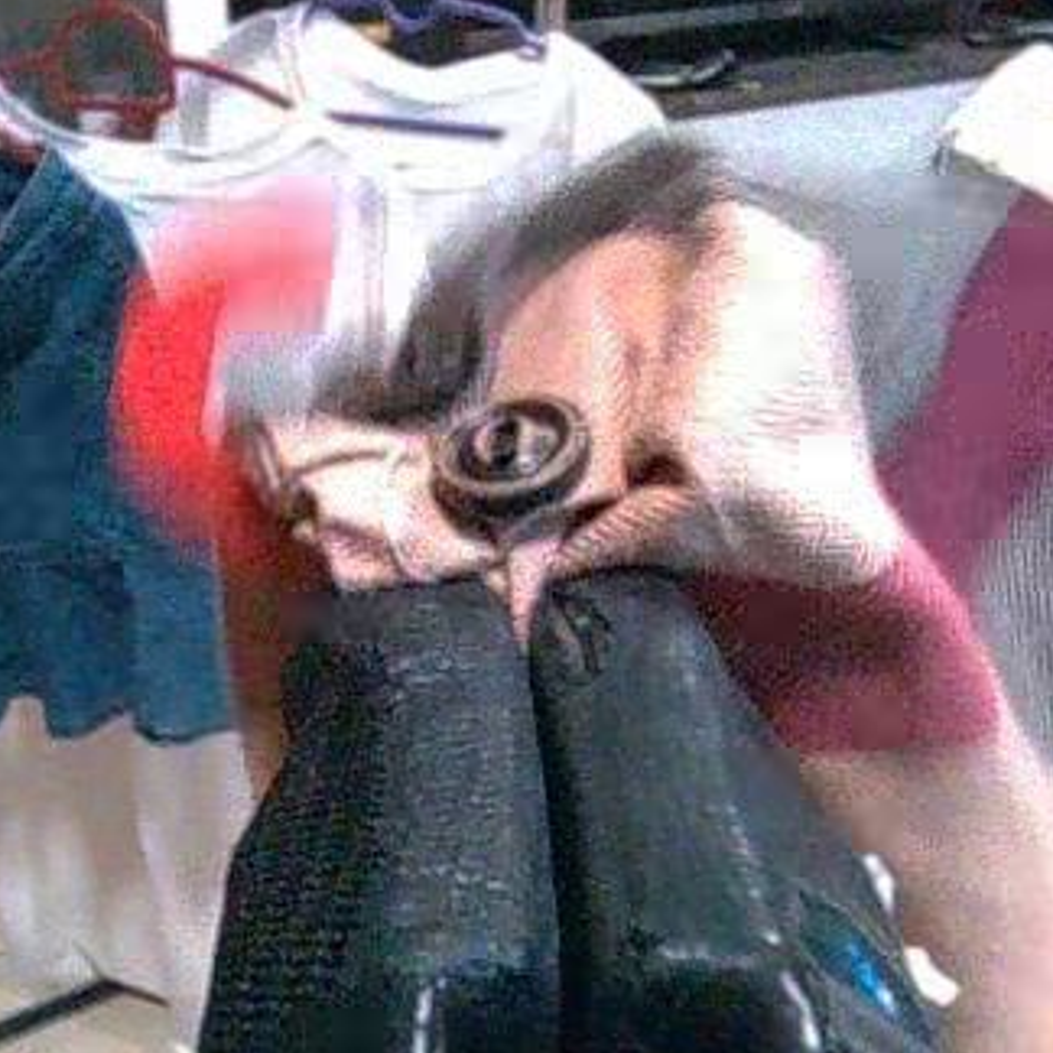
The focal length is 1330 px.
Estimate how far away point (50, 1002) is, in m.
1.097
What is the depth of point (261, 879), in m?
0.065
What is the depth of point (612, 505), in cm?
9.1
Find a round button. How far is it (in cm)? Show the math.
Position in the image: (508, 463)
Edge pixels: (438, 490), (587, 426)
Apparent size = √((587 − 438)² + (490 − 426)²) = 162 px
Actual size ≈ 1.1 cm
Depth = focal length × actual size / apparent size = 1330 × 1.1 / 162 = 9.0 cm
